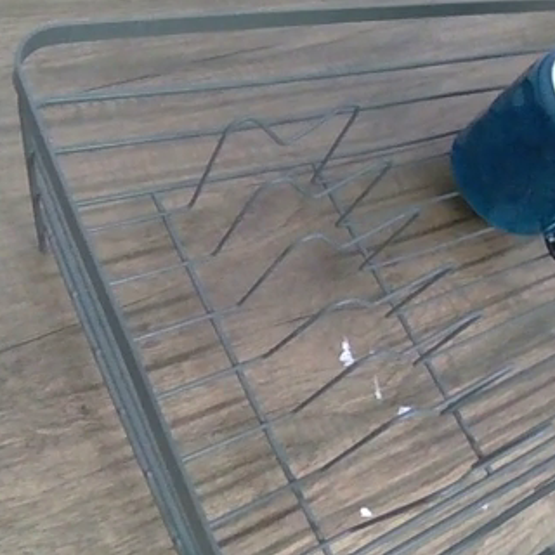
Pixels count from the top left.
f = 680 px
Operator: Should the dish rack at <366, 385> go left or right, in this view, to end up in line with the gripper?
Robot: left
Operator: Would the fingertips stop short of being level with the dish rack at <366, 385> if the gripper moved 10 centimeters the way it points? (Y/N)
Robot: Y
